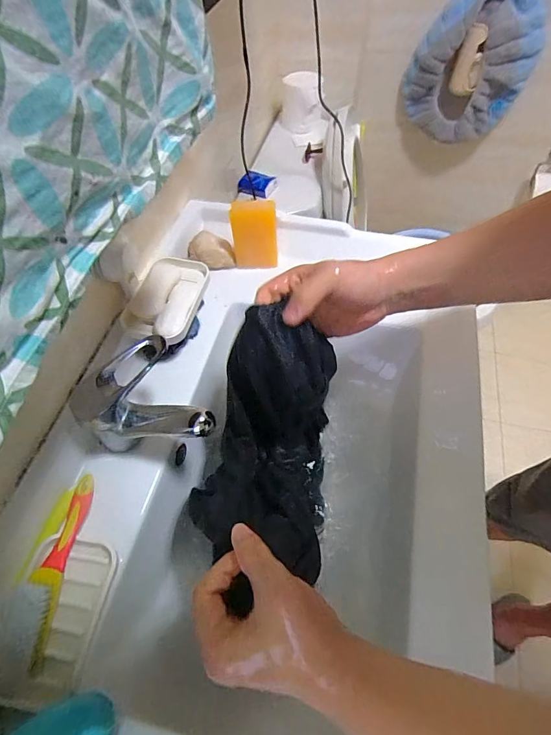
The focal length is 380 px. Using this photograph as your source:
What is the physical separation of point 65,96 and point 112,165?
38 mm

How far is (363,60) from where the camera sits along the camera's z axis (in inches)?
43.12

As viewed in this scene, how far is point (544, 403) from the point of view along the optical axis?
4.443 ft

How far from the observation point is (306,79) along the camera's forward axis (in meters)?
0.950

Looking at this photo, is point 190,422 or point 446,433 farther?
point 446,433

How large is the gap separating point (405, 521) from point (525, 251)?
331mm

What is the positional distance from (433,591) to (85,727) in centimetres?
33.4

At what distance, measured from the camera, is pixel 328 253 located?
2.007 ft

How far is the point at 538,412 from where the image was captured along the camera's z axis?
52.87 inches

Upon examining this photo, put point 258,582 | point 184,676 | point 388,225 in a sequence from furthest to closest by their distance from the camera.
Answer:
point 388,225 > point 184,676 > point 258,582

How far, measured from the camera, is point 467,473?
46.6cm

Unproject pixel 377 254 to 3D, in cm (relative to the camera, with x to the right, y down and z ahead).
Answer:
(16.1, -17.9, 60.3)

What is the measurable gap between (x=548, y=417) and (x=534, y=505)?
0.829 meters

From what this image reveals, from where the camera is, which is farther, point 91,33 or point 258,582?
point 258,582

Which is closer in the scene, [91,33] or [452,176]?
[91,33]

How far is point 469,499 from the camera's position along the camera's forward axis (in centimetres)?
45.3

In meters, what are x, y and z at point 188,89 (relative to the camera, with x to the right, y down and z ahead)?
(-0.055, -0.175, 0.241)

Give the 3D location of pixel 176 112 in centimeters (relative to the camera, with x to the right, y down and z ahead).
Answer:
(-6.2, -16.0, 24.0)

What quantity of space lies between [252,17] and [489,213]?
3.236ft

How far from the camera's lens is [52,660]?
34.1 cm

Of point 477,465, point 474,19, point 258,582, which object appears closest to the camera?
point 258,582

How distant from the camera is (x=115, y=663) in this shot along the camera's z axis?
14.45 inches

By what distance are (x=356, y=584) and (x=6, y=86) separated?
51.7cm
